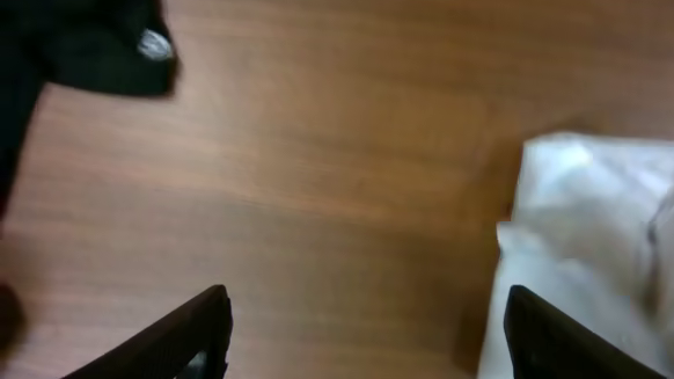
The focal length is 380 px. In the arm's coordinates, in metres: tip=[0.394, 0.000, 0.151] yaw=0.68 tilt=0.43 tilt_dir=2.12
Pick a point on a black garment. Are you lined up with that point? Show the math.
Black garment: at (83, 30)
Spot straight below the gripper: (355, 214)
Error right in the picture ~ -0.166 m
Error up in the picture ~ 0.115 m
Picture right, in the arm's axes = (cos(yaw), sin(yaw)) = (cos(0.68), sin(0.68)) = (0.778, 0.629)
Picture up, in the arm's axes = (-sin(yaw), cos(yaw)) = (-0.629, 0.778)
Move = error right * picture right + error up * picture up = -0.166 * (0.778, 0.629) + 0.115 * (-0.629, 0.778) = (-0.201, -0.015) m
Goal = tip + move = (0.394, 0.000) + (-0.201, -0.015) = (0.193, -0.015) m
Length of the move = sqrt((-0.201)**2 + (-0.015)**2) = 0.202 m
Lined up (within 0.02 m)? 0.202 >= 0.02, so no
